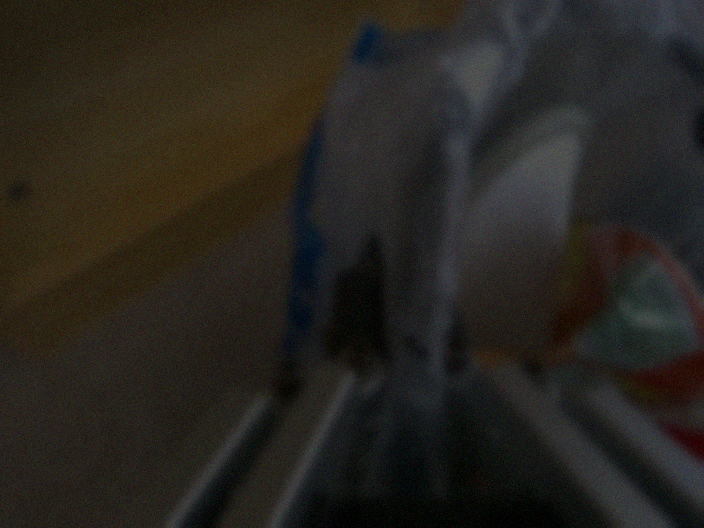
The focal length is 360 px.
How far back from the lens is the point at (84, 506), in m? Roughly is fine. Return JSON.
{"value_m": 0.30}
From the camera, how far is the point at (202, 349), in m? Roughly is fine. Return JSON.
{"value_m": 0.36}
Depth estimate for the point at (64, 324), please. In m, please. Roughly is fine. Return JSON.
{"value_m": 0.31}
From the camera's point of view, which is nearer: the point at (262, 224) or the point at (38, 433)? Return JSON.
{"value": "point at (38, 433)"}
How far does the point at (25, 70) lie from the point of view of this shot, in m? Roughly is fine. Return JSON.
{"value_m": 0.33}
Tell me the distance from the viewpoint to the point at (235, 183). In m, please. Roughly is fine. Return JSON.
{"value_m": 0.36}
